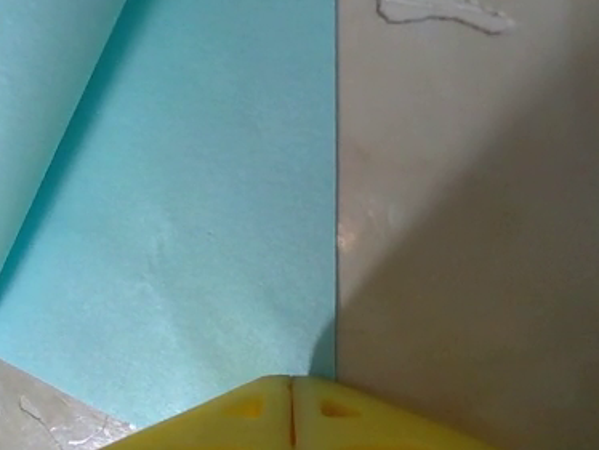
The z-distance from the camera to pixel (24, 88) is 8.8 cm.
From pixel (207, 61) to pixel (309, 215) it is 2.5 cm.
The camera depth at pixel (301, 202) is 8.3 cm.
